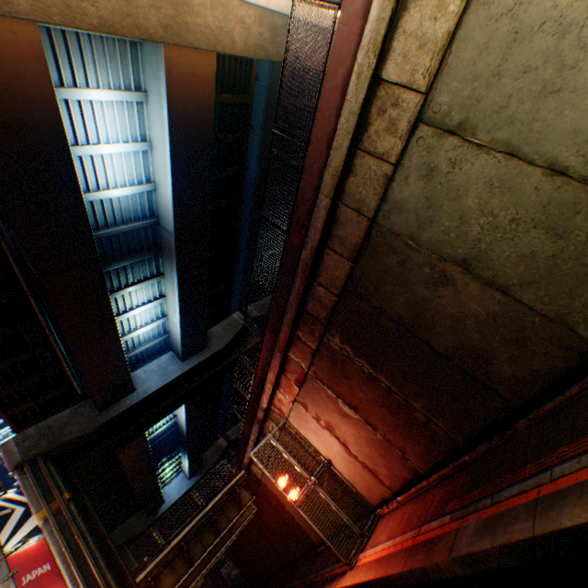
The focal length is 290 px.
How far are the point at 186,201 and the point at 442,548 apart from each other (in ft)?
47.1

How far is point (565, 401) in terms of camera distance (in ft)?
17.7

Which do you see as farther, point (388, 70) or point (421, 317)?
point (421, 317)

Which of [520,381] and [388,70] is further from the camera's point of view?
[520,381]

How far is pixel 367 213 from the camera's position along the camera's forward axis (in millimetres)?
6574

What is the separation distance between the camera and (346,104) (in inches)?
227

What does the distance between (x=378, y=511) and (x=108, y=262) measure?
15592 millimetres

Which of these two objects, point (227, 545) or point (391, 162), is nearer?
point (391, 162)

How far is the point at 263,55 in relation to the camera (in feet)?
37.7

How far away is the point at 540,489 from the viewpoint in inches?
175

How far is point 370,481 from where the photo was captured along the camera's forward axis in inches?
422

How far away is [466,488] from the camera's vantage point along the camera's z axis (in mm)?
6461

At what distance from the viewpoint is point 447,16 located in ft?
14.6

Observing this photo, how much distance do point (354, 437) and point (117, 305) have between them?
45.0ft

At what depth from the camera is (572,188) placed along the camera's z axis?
433cm

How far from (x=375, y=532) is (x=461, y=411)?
621 cm

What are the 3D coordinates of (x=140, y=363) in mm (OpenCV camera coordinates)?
(-10411, 4693, 19891)

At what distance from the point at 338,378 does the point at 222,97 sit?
1315 centimetres

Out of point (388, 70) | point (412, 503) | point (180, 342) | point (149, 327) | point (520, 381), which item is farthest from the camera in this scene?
point (180, 342)

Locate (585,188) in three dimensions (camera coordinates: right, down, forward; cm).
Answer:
(421, -152, 425)

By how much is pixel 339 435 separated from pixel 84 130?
1437 centimetres

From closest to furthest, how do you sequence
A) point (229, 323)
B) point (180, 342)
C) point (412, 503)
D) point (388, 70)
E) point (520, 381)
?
point (388, 70)
point (520, 381)
point (412, 503)
point (180, 342)
point (229, 323)

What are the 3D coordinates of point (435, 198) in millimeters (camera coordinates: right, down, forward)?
(2689, -1813, 5605)
